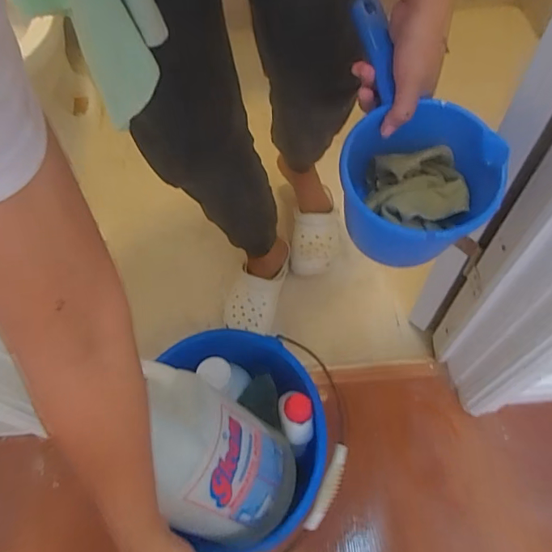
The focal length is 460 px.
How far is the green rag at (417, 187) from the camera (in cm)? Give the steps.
Edges: (366, 197), (469, 197)
True size: about 10.1 cm
Apparent size = 469 - 366 = 103 px
Depth = focal length * true size / apparent size = 460 * 10.1 / 103 = 45.1 cm
